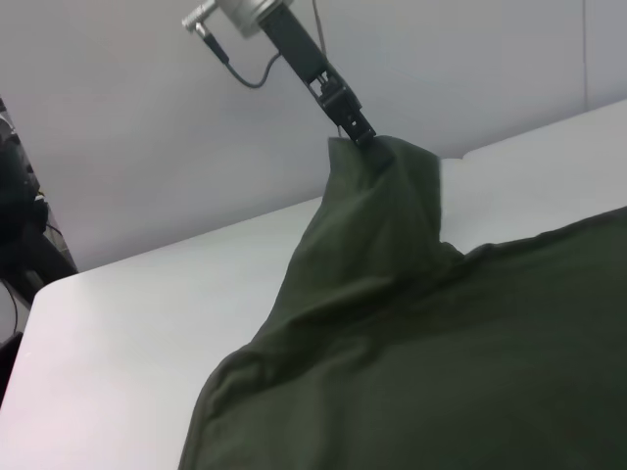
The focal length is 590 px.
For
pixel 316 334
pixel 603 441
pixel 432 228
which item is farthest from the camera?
pixel 432 228

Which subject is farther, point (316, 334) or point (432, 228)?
point (432, 228)

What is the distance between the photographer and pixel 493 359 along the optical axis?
445 mm

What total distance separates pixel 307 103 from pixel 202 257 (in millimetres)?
257

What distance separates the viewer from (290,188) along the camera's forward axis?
865mm

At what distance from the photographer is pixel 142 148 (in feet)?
2.60

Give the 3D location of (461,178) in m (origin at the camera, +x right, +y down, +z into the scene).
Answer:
(0.192, -0.078, 0.802)

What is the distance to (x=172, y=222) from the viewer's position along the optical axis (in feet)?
2.75

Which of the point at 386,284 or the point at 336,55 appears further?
the point at 336,55

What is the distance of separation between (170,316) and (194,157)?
265mm

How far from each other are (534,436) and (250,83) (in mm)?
576

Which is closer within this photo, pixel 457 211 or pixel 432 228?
pixel 432 228

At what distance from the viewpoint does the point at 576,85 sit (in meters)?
0.92

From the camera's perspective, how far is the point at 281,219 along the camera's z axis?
2.660 ft

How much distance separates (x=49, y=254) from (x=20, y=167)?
1.096ft

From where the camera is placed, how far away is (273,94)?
80.4 centimetres

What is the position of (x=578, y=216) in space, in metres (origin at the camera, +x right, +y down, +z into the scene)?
(0.273, -0.021, 0.633)

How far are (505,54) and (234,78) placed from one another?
15.48 inches

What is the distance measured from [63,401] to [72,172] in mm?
354

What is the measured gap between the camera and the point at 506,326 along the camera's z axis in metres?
0.47

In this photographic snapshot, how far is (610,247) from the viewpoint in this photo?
0.56 meters

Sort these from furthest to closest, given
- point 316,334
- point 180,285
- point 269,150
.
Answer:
1. point 269,150
2. point 180,285
3. point 316,334

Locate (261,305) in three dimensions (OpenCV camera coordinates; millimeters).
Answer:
(-60, 72, 610)
